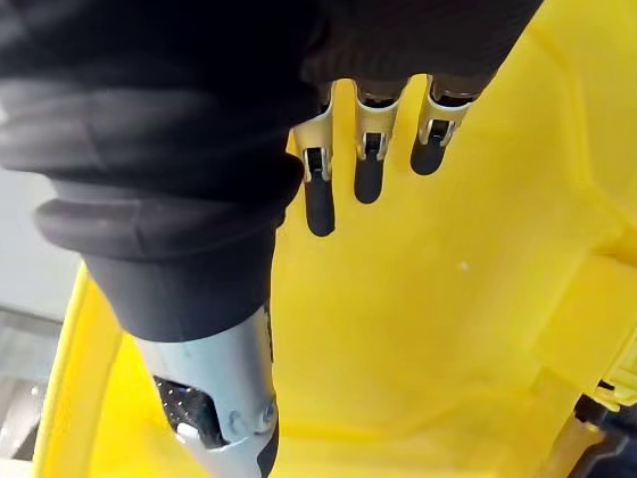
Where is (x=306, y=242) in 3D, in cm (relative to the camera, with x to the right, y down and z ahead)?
(-0.6, 0.2, 18.4)

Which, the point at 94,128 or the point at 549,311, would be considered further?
the point at 549,311

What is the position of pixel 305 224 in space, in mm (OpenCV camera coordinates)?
(-7, -7, 182)

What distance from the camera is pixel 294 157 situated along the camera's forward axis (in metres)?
0.066

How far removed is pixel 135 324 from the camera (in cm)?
6.3

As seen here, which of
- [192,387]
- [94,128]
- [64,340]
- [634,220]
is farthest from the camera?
[634,220]

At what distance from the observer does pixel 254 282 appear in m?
0.067

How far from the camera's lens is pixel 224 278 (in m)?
0.061

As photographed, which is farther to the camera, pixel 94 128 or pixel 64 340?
pixel 64 340

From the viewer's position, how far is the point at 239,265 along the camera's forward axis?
0.062 meters

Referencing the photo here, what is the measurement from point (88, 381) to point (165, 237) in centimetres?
10.1

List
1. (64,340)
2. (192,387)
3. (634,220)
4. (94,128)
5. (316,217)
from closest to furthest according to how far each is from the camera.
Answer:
(94,128)
(192,387)
(64,340)
(316,217)
(634,220)

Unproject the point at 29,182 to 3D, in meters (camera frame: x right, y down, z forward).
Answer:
(-0.117, -0.023, 0.138)

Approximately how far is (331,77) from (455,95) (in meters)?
0.067

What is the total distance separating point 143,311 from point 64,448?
0.337 ft

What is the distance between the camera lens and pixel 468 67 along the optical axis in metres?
0.075

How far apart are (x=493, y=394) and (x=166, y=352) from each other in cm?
26.8

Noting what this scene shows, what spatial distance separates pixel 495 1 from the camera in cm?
5.6

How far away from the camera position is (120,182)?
4.9 centimetres

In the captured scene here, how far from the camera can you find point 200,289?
60 millimetres

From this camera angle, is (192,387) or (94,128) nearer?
(94,128)

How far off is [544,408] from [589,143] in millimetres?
196

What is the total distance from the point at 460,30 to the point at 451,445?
0.275 metres
